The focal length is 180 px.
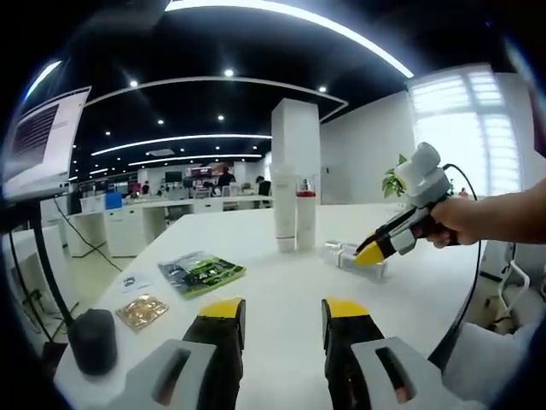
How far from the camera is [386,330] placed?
13.4cm

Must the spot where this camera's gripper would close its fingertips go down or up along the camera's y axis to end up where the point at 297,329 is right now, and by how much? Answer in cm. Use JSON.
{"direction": "down", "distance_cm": 6.3}

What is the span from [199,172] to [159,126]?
178.9 cm

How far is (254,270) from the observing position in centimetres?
29.8

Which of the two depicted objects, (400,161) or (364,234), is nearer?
(364,234)

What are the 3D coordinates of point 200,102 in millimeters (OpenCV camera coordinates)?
(-1558, -2199, 2710)

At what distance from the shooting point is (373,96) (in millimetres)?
2427

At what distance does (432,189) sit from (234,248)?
1.321 feet

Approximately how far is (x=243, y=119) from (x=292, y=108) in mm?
1502

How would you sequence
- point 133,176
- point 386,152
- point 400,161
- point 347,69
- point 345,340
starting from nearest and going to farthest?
1. point 345,340
2. point 400,161
3. point 347,69
4. point 386,152
5. point 133,176

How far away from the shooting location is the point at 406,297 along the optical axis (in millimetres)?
179

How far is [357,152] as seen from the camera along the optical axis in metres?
2.989

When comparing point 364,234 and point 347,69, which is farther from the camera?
point 347,69

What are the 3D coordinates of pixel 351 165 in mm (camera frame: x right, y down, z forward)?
(1340, -967, 3139)

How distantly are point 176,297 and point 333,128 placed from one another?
4122mm

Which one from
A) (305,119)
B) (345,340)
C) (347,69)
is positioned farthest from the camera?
(305,119)

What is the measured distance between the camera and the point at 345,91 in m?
2.495

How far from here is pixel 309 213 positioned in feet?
1.245

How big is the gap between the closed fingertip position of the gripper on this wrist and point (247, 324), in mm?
80

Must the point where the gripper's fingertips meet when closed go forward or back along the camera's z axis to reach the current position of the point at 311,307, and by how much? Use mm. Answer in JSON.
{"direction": "forward", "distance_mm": 68}

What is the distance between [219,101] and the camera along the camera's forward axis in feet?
9.249

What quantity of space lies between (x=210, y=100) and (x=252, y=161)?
8.880ft

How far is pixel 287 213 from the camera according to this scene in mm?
373

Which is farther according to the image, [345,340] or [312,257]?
[312,257]

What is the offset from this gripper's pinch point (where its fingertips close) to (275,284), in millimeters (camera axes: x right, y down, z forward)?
(-5, 48, 128)

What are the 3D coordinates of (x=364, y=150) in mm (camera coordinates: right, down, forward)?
(1483, -1163, 2808)

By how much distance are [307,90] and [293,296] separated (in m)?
3.225
